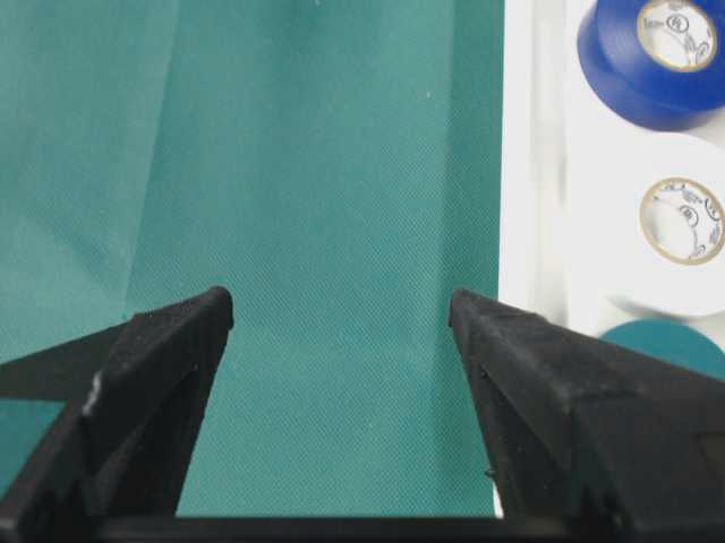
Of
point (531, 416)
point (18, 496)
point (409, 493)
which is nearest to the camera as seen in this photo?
point (18, 496)

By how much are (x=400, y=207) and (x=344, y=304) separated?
0.05m

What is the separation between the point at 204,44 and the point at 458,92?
0.357ft

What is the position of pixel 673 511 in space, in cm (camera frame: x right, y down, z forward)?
(3.4, 2.4, 7.8)

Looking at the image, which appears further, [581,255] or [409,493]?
[581,255]

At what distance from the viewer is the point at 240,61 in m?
0.31

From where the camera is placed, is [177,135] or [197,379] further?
[177,135]

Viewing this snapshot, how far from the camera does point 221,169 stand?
11.54 inches

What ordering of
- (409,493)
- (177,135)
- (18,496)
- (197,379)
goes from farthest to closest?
(177,135)
(409,493)
(197,379)
(18,496)

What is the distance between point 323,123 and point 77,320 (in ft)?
0.41

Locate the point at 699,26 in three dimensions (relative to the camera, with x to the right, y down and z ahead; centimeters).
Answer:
(14.8, -11.2, 31.9)

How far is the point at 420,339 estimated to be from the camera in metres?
0.29

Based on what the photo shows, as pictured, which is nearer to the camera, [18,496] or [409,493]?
[18,496]

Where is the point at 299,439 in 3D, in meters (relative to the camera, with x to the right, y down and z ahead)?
(-0.021, 0.058, 0.271)

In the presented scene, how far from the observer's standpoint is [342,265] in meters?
0.29

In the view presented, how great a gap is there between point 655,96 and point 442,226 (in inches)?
4.12

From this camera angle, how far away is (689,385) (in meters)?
0.09

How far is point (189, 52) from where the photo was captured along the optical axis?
30.4 cm

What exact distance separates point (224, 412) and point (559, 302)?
0.14 meters

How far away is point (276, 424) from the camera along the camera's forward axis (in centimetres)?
27.1

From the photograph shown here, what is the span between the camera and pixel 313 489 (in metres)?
0.27

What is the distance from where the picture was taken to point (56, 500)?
0.08 metres

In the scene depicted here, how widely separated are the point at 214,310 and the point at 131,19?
21.2 centimetres
